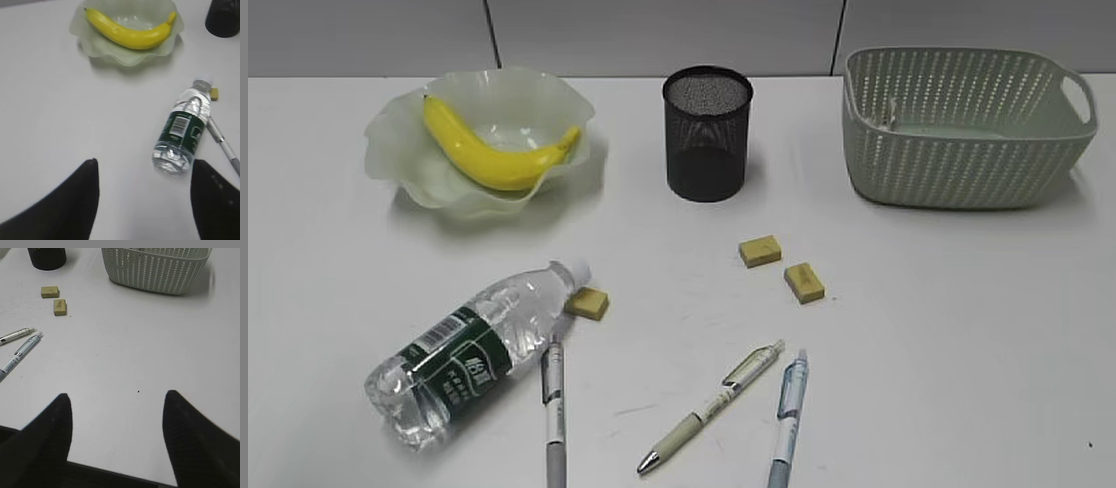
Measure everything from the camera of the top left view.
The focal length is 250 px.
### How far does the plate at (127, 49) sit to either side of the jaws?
Left: 1.2 inches

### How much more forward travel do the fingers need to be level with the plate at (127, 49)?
16.4 inches

